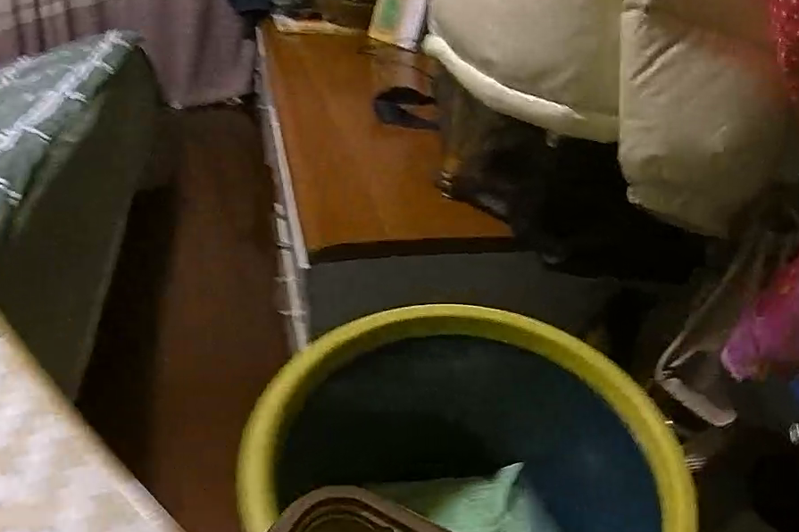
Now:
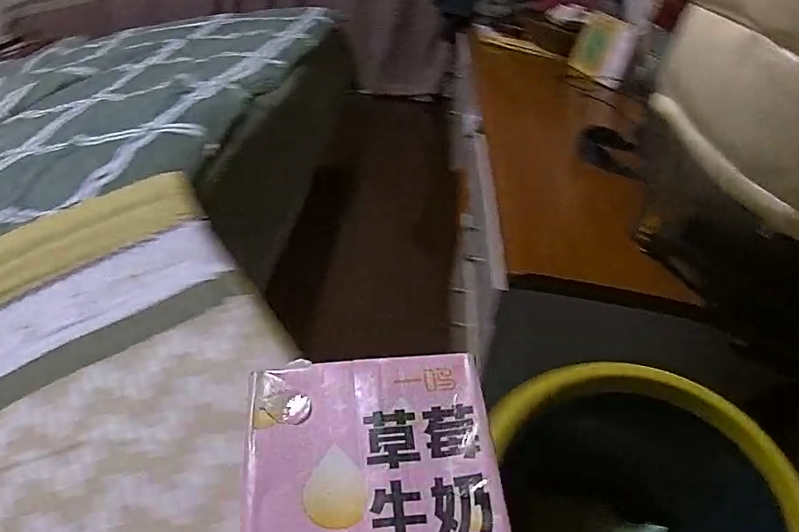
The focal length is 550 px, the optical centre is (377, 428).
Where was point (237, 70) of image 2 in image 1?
[39, 113]
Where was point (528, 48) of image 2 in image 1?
[324, 28]
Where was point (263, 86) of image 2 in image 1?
[64, 122]
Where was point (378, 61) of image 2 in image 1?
[185, 73]
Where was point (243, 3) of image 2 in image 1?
[46, 43]
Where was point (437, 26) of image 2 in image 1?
[239, 26]
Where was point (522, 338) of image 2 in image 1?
[336, 312]
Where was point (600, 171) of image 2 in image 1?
[400, 130]
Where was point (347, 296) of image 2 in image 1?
[186, 313]
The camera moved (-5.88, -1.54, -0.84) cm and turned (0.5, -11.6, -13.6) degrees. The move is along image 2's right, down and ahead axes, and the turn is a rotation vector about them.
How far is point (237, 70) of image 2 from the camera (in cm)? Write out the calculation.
Match in image 1: (39, 113)
Lens distortion: too large to triangulate
Depth by eye ≈ 105.0 cm
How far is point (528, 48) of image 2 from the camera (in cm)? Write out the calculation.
Match in image 1: (324, 28)
Lens distortion: too large to triangulate
Depth by eye ≈ 136.9 cm
